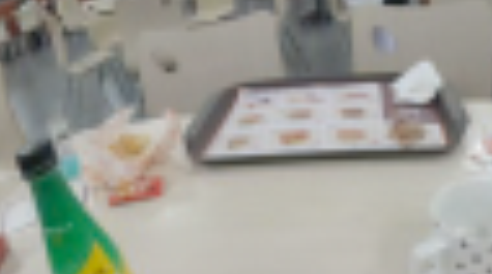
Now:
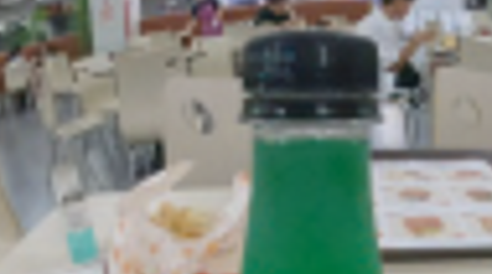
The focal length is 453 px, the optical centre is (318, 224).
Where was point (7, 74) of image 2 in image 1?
[20, 18]
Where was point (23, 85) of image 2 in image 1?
[36, 25]
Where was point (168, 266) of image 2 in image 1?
[117, 174]
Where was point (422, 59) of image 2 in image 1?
out of view
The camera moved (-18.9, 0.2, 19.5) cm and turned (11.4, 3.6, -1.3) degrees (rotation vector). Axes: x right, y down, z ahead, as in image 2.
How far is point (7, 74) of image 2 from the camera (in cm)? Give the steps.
In image 1: (20, 18)
Lens distortion: too large to triangulate
Depth ≈ 490.6 cm
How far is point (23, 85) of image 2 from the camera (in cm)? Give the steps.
In image 1: (36, 25)
Lens distortion: too large to triangulate
Depth ≈ 503.7 cm
